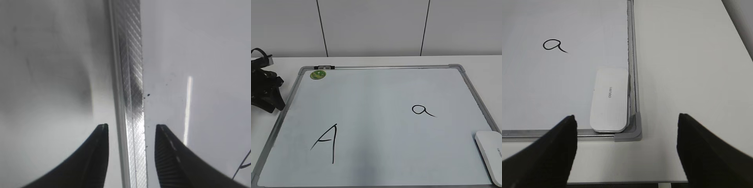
How far does the hand have to reach forward to get level with the eraser at (x=610, y=100)? No need to be exact. about 197 millimeters
how far left-right is the eraser at (x=610, y=100) relative to the hand
No need to be exact. left 25 millimeters
